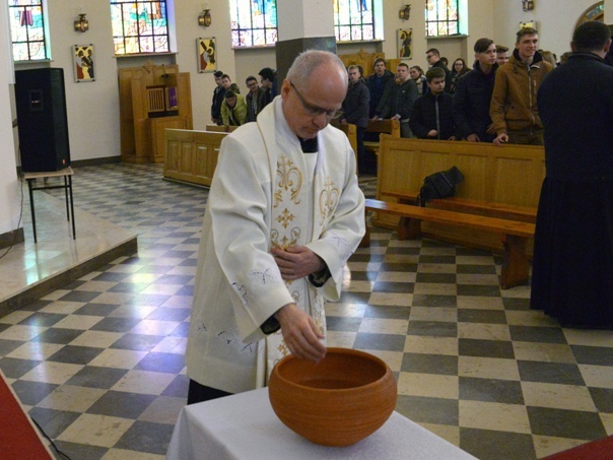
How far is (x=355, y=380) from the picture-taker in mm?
1979

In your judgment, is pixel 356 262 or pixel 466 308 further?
pixel 356 262

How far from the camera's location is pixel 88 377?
4.57 meters

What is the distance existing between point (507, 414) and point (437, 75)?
16.4 feet

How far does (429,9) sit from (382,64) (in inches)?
322

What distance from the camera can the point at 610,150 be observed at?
4.82 meters

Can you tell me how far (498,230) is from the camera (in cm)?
612

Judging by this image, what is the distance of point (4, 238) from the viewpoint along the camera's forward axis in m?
7.50

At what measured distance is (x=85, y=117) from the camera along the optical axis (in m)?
16.5

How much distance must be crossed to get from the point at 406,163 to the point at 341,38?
1247 cm

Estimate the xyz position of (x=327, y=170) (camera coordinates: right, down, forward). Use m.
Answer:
(0.07, -0.19, 2.50)

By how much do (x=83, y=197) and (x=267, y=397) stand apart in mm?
10245

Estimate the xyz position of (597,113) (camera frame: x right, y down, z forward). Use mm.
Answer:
(1745, -700, 4737)

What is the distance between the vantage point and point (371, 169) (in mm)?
13012

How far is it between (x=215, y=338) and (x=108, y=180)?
12041mm

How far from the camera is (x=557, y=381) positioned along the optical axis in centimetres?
425

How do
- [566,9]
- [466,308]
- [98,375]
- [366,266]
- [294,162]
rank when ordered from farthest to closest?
1. [566,9]
2. [366,266]
3. [466,308]
4. [98,375]
5. [294,162]

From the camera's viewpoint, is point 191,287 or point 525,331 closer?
point 525,331

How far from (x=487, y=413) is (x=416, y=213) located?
11.8ft

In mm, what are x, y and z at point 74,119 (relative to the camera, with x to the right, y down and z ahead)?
(-4821, -2300, 16372)

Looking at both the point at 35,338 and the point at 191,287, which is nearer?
the point at 35,338

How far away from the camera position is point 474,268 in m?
6.78

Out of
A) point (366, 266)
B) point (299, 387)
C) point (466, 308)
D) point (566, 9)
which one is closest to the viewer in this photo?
point (299, 387)
